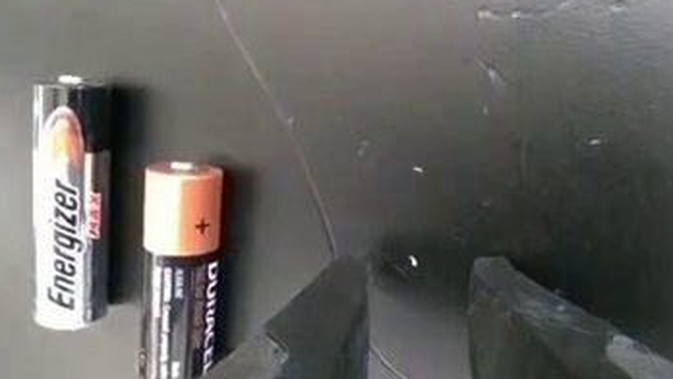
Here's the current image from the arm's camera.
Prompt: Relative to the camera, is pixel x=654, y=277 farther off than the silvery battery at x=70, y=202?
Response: no

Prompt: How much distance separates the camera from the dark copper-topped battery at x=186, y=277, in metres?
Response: around 0.118 m

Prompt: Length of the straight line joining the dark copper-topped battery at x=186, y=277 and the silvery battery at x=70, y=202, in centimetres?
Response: around 2.8 cm

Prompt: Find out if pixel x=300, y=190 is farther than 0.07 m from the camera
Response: yes

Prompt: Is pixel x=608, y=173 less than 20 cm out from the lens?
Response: yes

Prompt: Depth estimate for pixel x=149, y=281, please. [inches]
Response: around 4.6 in

